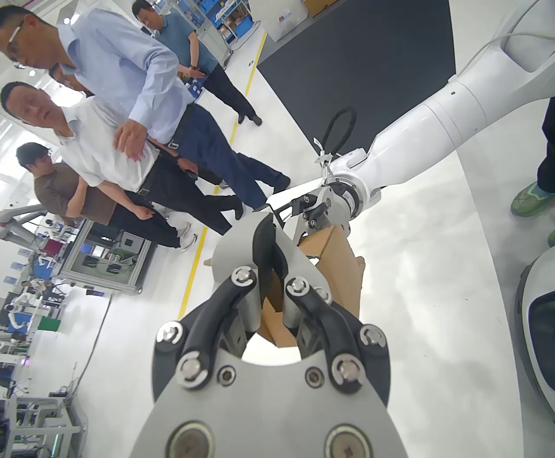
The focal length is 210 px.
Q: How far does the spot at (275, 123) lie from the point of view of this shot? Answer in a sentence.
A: Seen from the camera, the spot at (275, 123) lies at a depth of 2.33m.
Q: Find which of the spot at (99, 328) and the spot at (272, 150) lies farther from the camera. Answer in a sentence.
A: As for the spot at (99, 328) and the spot at (272, 150), the farther away is the spot at (99, 328).
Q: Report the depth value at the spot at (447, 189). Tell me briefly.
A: Measured from the camera, the spot at (447, 189) is 0.45m away.
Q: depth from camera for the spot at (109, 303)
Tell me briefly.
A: The depth at the spot at (109, 303) is 3.26m.
